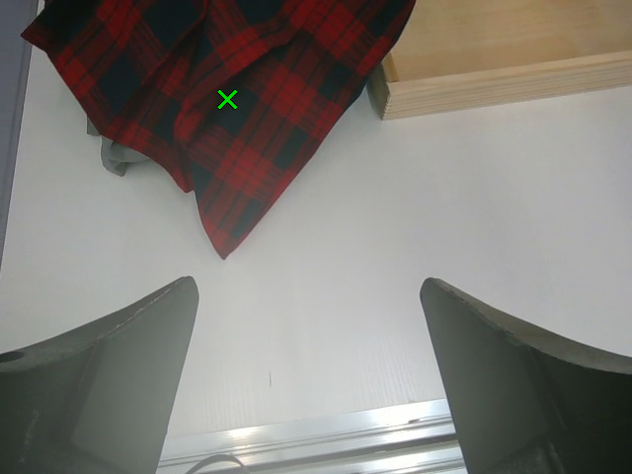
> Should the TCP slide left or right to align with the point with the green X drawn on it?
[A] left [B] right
[A] left
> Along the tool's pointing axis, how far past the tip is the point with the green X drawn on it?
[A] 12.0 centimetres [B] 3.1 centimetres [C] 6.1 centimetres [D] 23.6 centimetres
[D] 23.6 centimetres
